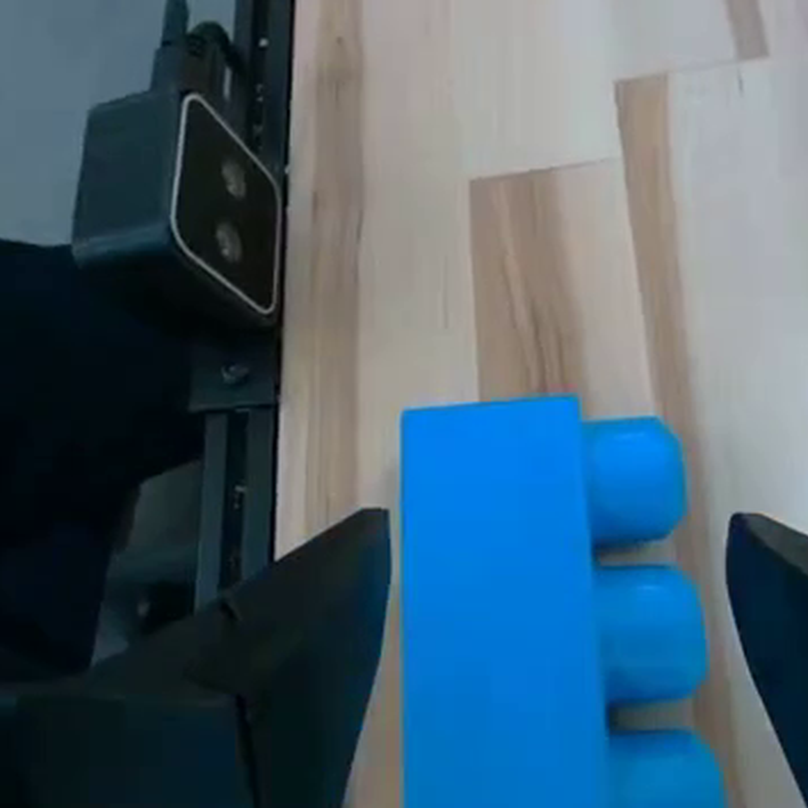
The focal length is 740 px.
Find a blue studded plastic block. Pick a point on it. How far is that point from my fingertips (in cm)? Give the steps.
Where the fingertips would meet: at (562, 540), depth ≈ 10.9 cm
Blue studded plastic block: at (548, 637), depth ≈ 14.1 cm
Ahead = object depth - fingertip depth = 14.1 - 10.9 = 3.2 cm
Right of the fingertips ≈ 0.0 cm
Down from the fingertips ≈ 2.4 cm
Straight-line distance = sqrt(ahead^2 + right^2 + down^2) = sqrt(3.2^2 + 0.0^2 + 2.4^2) = 4.0 cm
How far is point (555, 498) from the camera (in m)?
0.148
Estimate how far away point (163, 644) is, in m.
0.066
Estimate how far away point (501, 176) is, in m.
0.210
